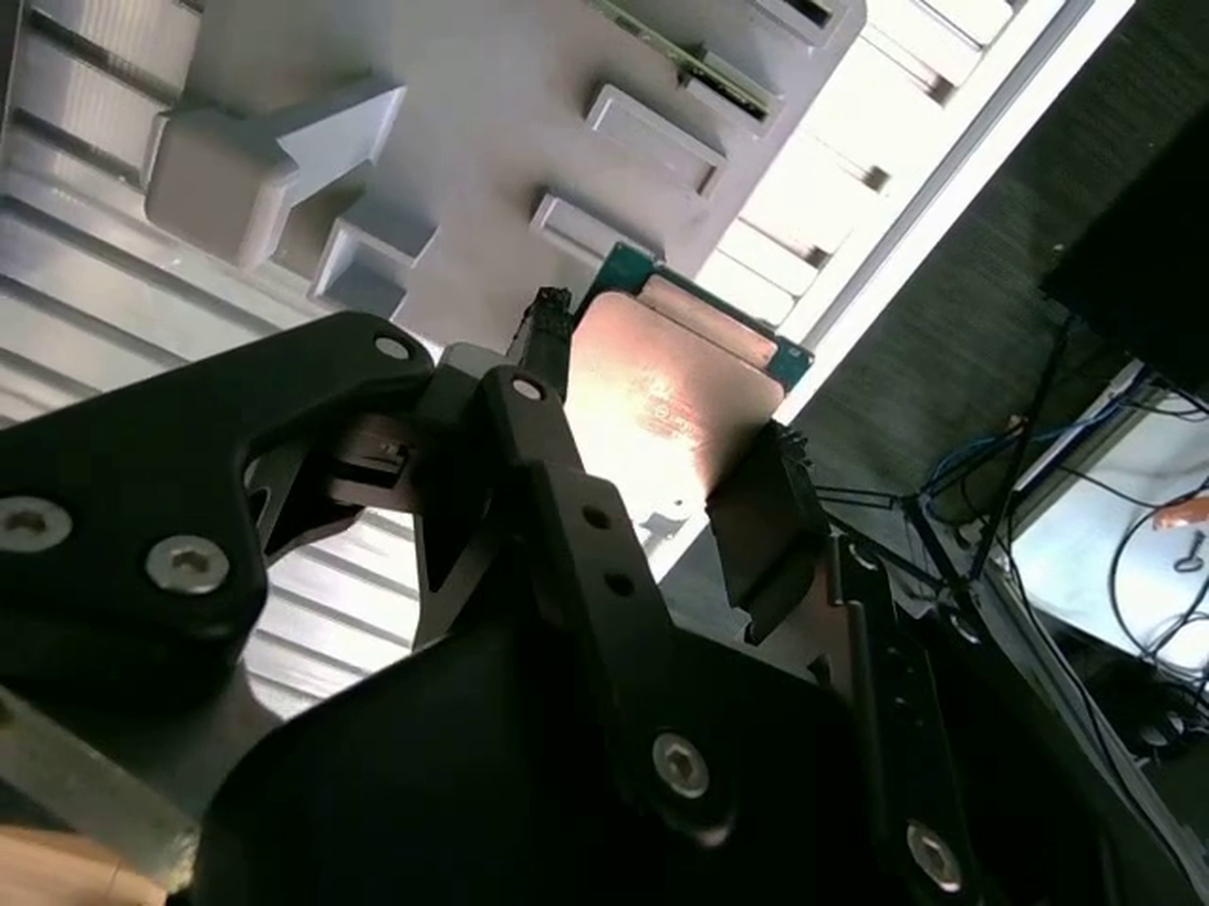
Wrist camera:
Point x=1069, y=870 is 275 mm above the table.
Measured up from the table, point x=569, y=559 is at 261 mm.
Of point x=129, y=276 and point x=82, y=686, point x=129, y=276 is lower.
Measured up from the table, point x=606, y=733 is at 280 mm.
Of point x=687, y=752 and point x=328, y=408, point x=328, y=408 is lower.
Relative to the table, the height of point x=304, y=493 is 241 mm.
